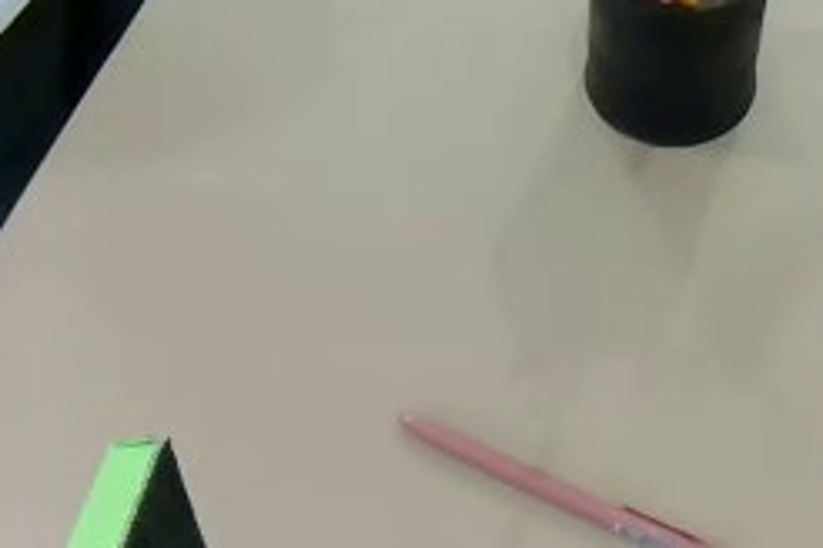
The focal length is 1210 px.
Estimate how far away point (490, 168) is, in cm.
55.6
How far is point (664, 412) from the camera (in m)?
0.482
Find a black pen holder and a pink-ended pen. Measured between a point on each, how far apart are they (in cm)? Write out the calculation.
Black pen holder: at (670, 71), depth ≈ 51.3 cm
Pink-ended pen: at (677, 546), depth ≈ 44.4 cm
Difference in the image plane ≈ 18.5 cm
Depth difference = 51.3 - 44.4 = 6.9 cm
Straight-line distance = sqrt(difference in the image plane^2 + depth difference^2) = sqrt(18.5^2 + 6.9^2) = 19.7 cm
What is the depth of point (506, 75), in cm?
58.8
